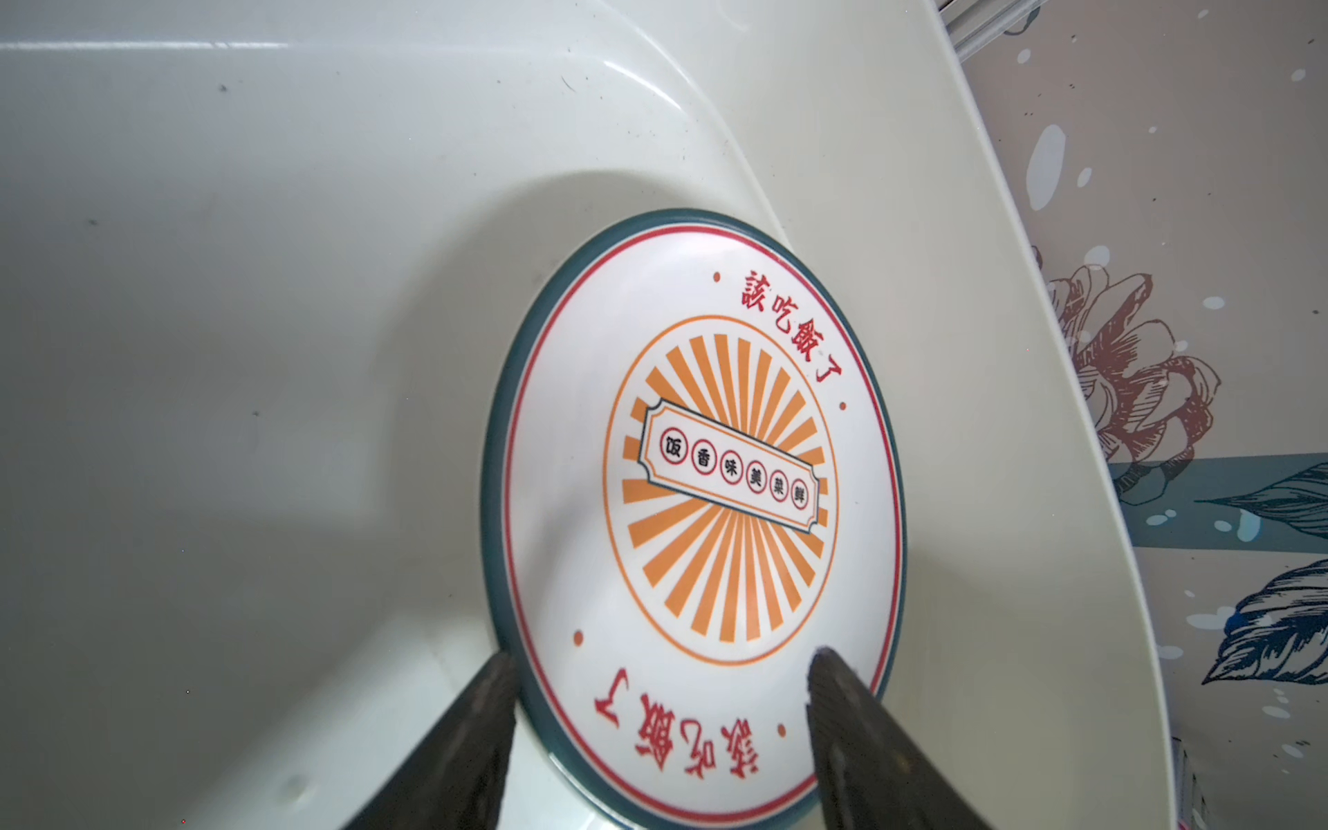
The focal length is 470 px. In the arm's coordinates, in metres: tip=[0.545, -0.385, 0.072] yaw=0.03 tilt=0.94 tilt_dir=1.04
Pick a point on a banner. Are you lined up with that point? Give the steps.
Banner: pixel (734, 467)
Spot straight below the gripper: (583, 650)
Error right in the image: about 0.057 m
Error up in the image: about 0.048 m
Image right, in the arm's axes = (cos(yaw), sin(yaw)) = (cos(0.03), sin(0.03)) = (1.000, 0.030)
Image up, in the arm's axes = (-sin(yaw), cos(yaw)) = (-0.030, 1.000)
Move = error right * image right + error up * image up = 0.057 * (1.000, 0.030) + 0.048 * (-0.030, 1.000) = (0.056, 0.050) m
New position = tip + move = (0.545, -0.385) + (0.056, 0.050) = (0.601, -0.335) m
Distance to move = sqrt(0.056^2 + 0.050^2) = 0.075 m
Lined up (within 0.02 m)? 0.075 >= 0.02, so no
